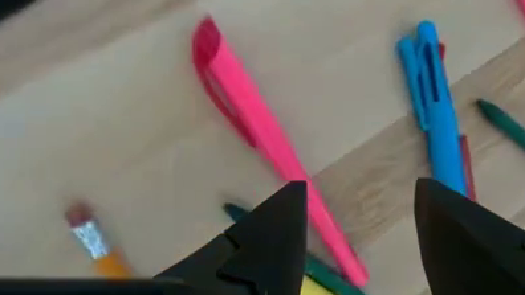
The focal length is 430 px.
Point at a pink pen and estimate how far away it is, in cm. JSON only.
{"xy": [256, 128], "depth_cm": 17.2}
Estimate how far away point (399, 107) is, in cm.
20.4
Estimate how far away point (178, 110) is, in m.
0.17
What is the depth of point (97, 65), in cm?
15.3
